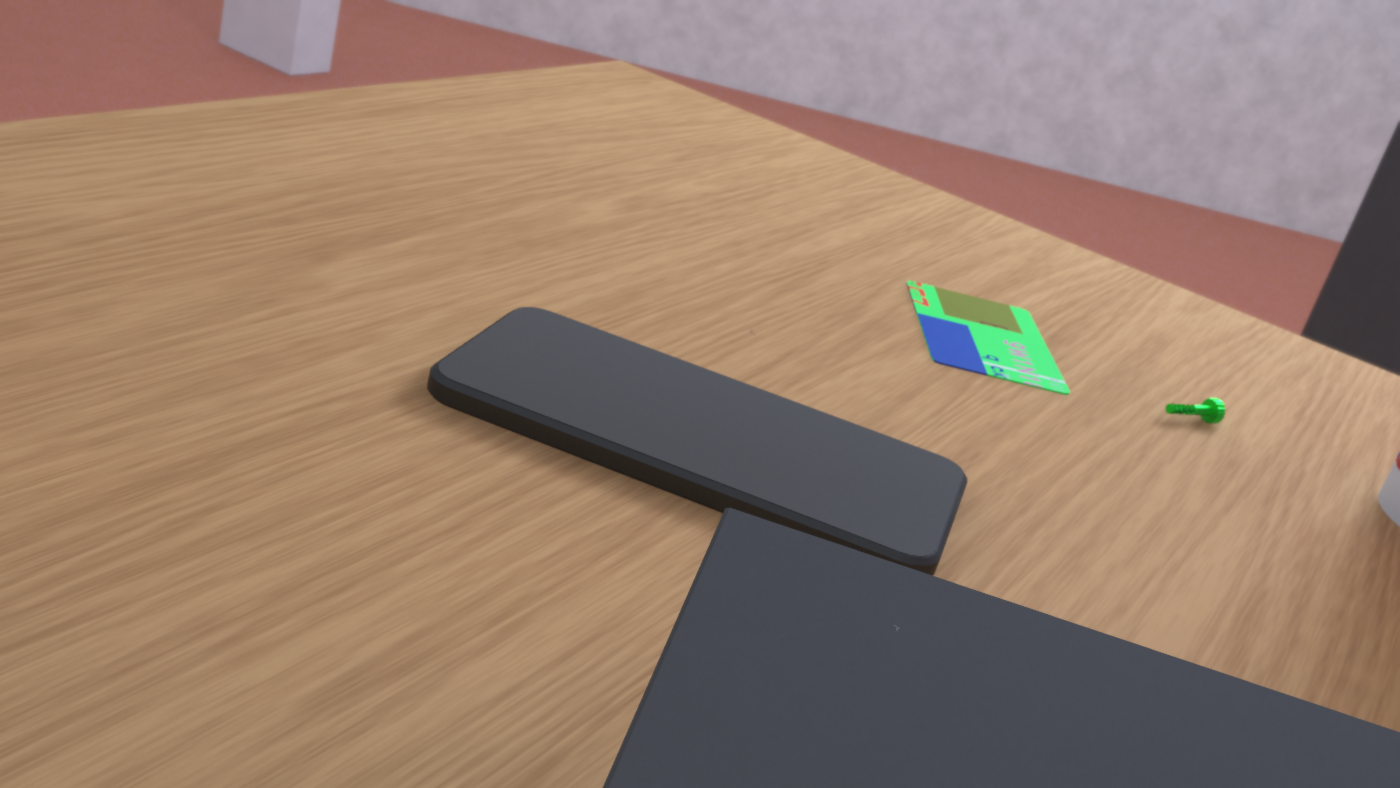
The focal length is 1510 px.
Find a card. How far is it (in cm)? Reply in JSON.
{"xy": [984, 338], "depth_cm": 59.1}
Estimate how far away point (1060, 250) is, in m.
0.74
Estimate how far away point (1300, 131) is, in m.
3.92
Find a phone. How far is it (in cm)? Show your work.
Pixel: (703, 435)
Edges: (459, 346), (950, 528)
Apparent span = √((950 − 459)² + (528 − 346)²) = 524 px
True span ≈ 15.1 cm
Distance = focal length × true span / apparent span = 1510 × 15.1 / 524 = 43.5 cm
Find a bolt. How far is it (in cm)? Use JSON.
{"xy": [1205, 410], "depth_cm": 56.7}
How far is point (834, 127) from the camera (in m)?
3.74
